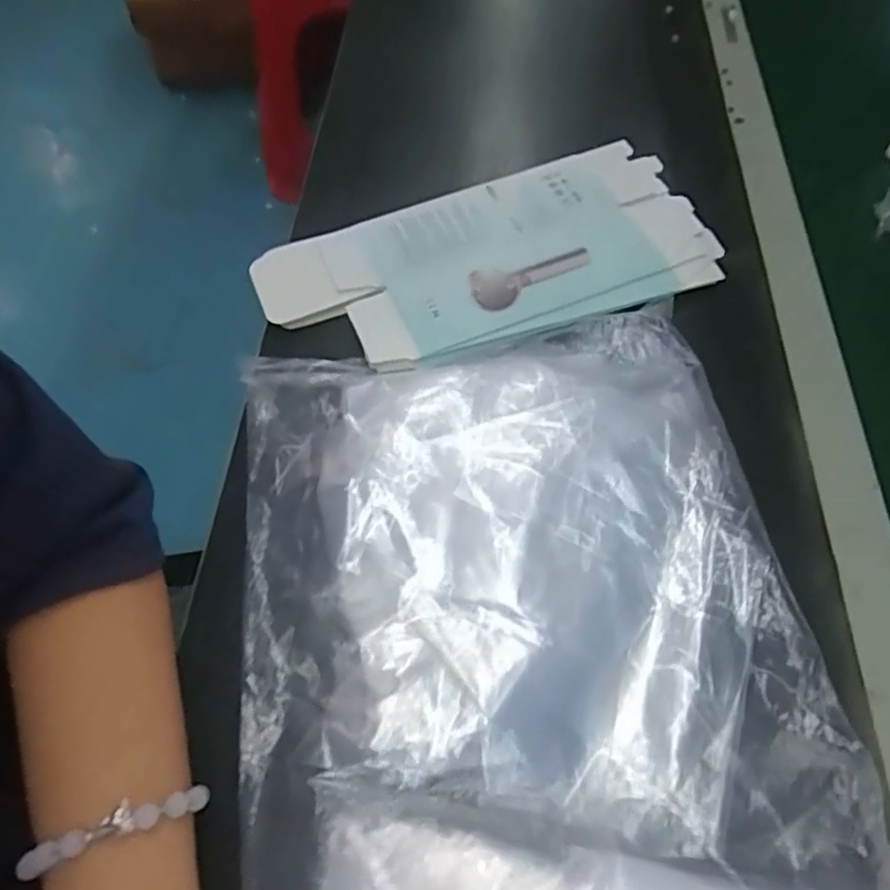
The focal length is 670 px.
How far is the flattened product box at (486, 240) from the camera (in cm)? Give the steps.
Endpoints: (274, 325), (690, 201)
Actual size ~ 27.3 cm
Apparent size = sqrt((690 - 274)**2 + (325 - 201)**2) = 434 px
Distance = focal length * actual size / apparent size = 670 * 27.3 / 434 = 42.1 cm
